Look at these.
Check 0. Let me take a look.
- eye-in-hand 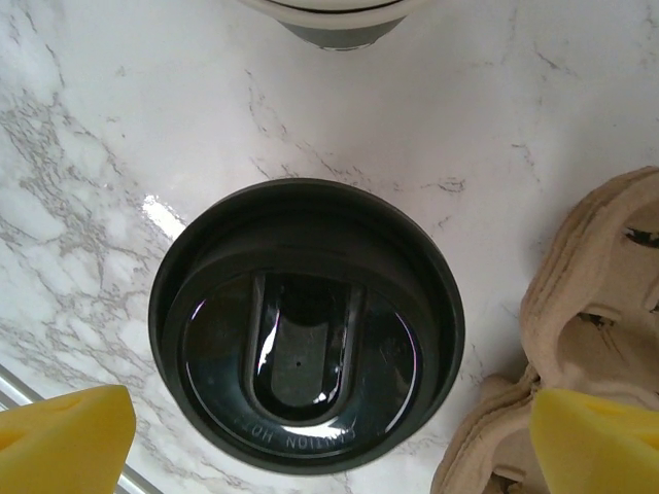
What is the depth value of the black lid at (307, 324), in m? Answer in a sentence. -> Along the camera's viewing axis, the black lid at (307, 324) is 0.096 meters out.
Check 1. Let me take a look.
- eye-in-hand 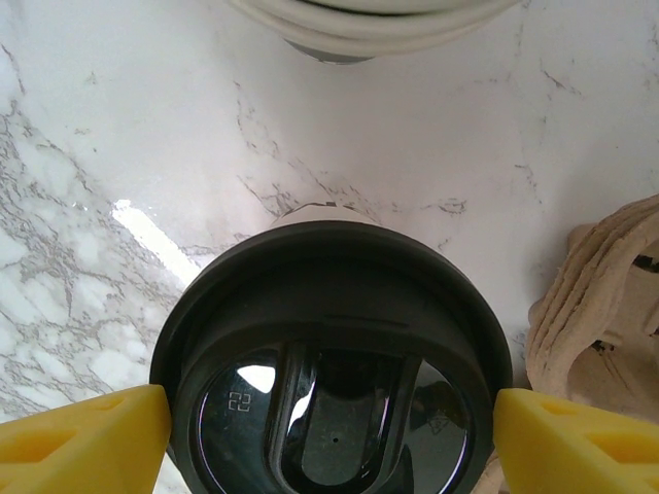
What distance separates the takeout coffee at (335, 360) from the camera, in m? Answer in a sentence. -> The range from the camera to the takeout coffee at (335, 360) is 0.079 meters.
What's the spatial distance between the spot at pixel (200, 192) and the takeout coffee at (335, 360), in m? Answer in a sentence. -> The segment joining the spot at pixel (200, 192) and the takeout coffee at (335, 360) has a length of 0.139 meters.
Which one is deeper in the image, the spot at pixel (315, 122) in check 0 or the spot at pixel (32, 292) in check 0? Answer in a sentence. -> Between the spot at pixel (315, 122) in check 0 and the spot at pixel (32, 292) in check 0, the one that lies farther from the camera is the spot at pixel (32, 292) in check 0.
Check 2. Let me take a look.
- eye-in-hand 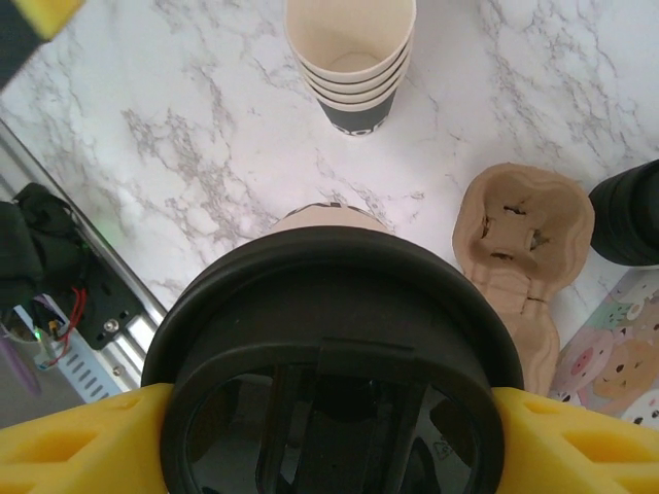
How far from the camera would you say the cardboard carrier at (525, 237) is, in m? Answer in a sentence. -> Relative to the camera, the cardboard carrier at (525, 237) sits at a depth of 0.378 meters.
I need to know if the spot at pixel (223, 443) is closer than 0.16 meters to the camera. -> Yes.
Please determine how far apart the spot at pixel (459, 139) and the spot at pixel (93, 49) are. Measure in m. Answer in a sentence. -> The spot at pixel (93, 49) lies at a distance from the spot at pixel (459, 139) of about 0.427 meters.
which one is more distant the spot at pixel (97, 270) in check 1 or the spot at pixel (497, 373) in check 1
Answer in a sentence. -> Of the pair the spot at pixel (97, 270) in check 1 and the spot at pixel (497, 373) in check 1, the one farther out is the spot at pixel (97, 270) in check 1.
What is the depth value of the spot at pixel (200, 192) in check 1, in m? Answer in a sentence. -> The spot at pixel (200, 192) in check 1 appears at a camera distance of 0.193 meters.
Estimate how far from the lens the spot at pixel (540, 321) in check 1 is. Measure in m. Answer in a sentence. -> The spot at pixel (540, 321) in check 1 has a depth from the camera of 0.170 meters.
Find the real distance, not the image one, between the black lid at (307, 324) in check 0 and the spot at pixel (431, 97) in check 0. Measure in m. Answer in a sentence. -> As the crow flies, the black lid at (307, 324) in check 0 to the spot at pixel (431, 97) in check 0 is 0.146 meters.
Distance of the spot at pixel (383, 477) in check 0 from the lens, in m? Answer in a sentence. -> The distance from the camera to the spot at pixel (383, 477) in check 0 comes out to 0.264 meters.
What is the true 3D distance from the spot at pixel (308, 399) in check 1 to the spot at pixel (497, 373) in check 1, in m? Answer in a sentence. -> Going straight from the spot at pixel (308, 399) in check 1 to the spot at pixel (497, 373) in check 1 covers 0.045 meters.
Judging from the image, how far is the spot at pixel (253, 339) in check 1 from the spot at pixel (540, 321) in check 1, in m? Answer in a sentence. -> A string stretched from the spot at pixel (253, 339) in check 1 to the spot at pixel (540, 321) in check 1 would measure 0.140 meters.
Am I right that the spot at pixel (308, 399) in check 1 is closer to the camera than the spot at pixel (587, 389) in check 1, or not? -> Yes.
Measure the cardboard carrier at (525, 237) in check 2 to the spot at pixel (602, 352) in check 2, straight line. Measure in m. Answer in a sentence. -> Measured in 3D, the distance from the cardboard carrier at (525, 237) in check 2 to the spot at pixel (602, 352) in check 2 is 0.115 meters.
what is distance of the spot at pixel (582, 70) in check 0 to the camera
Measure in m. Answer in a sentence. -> The camera sees the spot at pixel (582, 70) in check 0 at a depth of 0.190 meters.
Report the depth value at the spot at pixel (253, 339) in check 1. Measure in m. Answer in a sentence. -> Looking through the camera, the spot at pixel (253, 339) in check 1 is about 0.076 meters away.
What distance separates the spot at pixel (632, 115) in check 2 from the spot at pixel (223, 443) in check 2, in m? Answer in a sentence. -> The spot at pixel (632, 115) in check 2 and the spot at pixel (223, 443) in check 2 are 0.477 meters apart.
